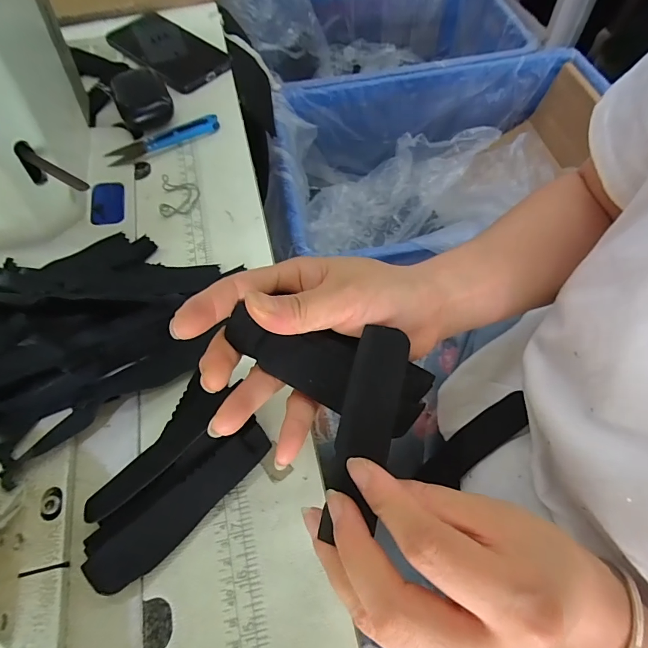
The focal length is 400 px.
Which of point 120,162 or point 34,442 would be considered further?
point 120,162

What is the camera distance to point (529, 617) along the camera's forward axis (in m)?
0.14

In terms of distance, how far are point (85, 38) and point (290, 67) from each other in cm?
39.9

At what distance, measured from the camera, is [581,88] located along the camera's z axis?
736mm

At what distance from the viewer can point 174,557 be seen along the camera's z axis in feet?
0.77

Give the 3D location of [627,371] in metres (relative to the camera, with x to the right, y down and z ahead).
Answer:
(0.152, 0.024, 0.198)

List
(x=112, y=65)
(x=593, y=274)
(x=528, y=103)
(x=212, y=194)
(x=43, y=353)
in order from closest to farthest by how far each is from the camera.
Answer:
(x=593, y=274)
(x=43, y=353)
(x=212, y=194)
(x=112, y=65)
(x=528, y=103)

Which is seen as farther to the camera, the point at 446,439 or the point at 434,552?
the point at 446,439

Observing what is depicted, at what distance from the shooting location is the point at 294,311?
19.4 centimetres

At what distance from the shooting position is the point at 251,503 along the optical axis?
0.25 metres

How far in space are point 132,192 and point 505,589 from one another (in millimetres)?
403

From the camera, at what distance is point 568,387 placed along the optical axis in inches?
9.11

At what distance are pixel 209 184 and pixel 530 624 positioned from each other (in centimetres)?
38.1

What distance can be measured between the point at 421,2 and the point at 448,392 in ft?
3.58

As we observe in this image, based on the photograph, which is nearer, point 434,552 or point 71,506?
point 434,552

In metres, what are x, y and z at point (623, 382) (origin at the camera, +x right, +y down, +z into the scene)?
(0.152, 0.030, 0.201)

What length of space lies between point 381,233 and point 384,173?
0.546 ft

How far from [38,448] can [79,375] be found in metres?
0.05

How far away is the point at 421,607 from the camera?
0.14 m

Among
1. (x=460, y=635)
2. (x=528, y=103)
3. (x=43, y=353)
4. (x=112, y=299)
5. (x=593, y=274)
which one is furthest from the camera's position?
(x=528, y=103)

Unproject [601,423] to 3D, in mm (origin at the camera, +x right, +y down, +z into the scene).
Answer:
(149, 53, 213)

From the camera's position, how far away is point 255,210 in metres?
0.36

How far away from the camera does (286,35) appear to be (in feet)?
2.43
